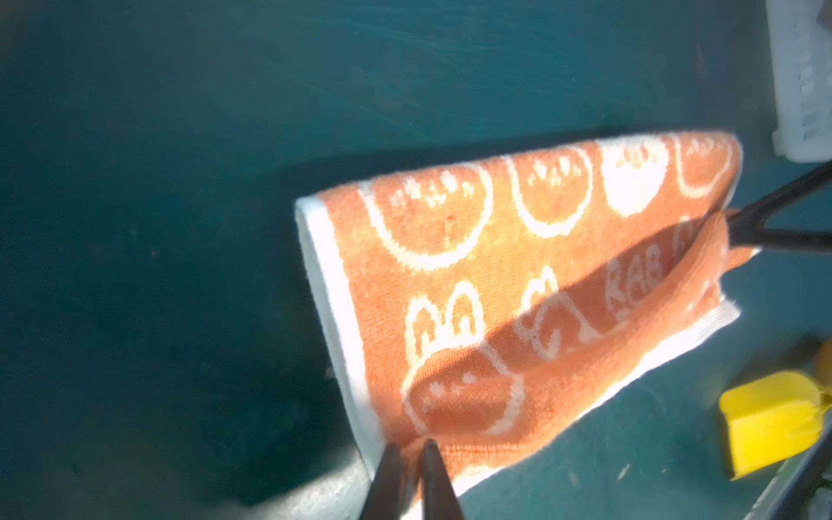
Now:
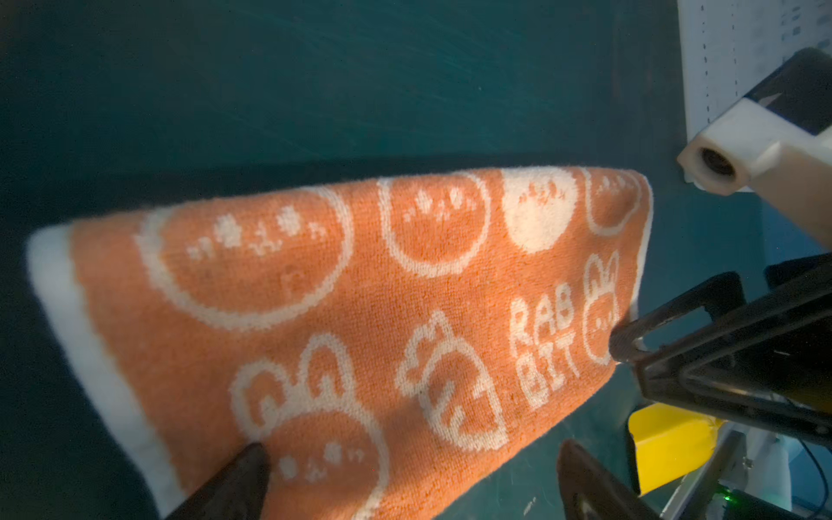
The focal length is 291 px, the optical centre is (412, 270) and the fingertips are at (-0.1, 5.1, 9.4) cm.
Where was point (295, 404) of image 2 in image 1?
[442, 340]
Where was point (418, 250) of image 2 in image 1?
[539, 211]
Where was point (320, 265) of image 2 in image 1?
[469, 220]
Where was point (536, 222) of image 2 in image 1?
[630, 187]
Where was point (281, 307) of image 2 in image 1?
[442, 253]
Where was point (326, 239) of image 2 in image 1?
[474, 197]
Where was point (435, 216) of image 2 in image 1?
[550, 181]
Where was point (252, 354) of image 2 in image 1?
[419, 292]
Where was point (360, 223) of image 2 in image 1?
[497, 185]
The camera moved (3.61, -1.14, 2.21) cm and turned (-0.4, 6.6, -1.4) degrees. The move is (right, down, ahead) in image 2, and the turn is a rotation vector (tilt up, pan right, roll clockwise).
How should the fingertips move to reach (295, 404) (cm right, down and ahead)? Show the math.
In image 1: (442, 340)
Lens distortion: small
With the camera's turn undone = (442, 340) rotated by (0.4, -6.6, 1.4) degrees = (407, 338)
Parallax in x = 407 - 295 = 112 px
Pixels from centre = 407 - 412 = -5 px
Depth = (focal length * move right - pixels from centre * move ahead) / parallax = (291 * 3.61 - (-5) * 2.21) / 112 = (1050.51 - (-11.05)) / 112 = 1061.56 / 112 = 9.5 cm
Right of the camera ~ -3.8 cm
Down from the camera ~ 4.0 cm
Offset = (right, down, depth) - fingertips = (-3.8, 4.0, 9.5) - (-0.1, 5.1, 9.4) = (-3.7, -1.1, 0.1) cm
Between the fingers? maybe
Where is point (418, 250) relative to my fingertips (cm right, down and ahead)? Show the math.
In image 1: (539, 211)
Lens distortion: small
With the camera's turn undone = (539, 211) rotated by (0.4, -6.6, 1.4) degrees = (502, 214)
Parallax in x = 502 - 418 = 84 px
Pixels from centre = 502 - 412 = 90 px
Depth = (focal length * move right - pixels from centre * move ahead) / parallax = (291 * 3.61 - 90 * 2.21) / 84 = (1050.51 - 198.9) / 84 = 851.61 / 84 = 10.1 cm
Right of the camera = (x - centre x) * depth / focal length = (418 - 412) * 10.1 / 291 = 0.2 cm
Down from the camera = (y - centre y) * depth / focal length = (250 - 270) * 10.1 / 291 = -0.7 cm
Offset = (right, down, depth) - fingertips = (0.2, -0.7, 10.1) - (-0.1, 5.1, 9.4) = (0.3, -5.8, 0.7) cm
Between the fingers? no
